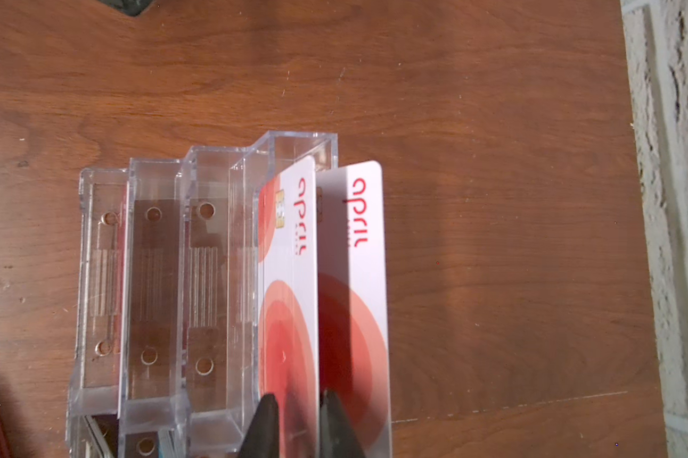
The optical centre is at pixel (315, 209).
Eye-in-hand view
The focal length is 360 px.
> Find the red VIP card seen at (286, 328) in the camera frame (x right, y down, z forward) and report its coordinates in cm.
(-0.4, 3.3, 10.4)
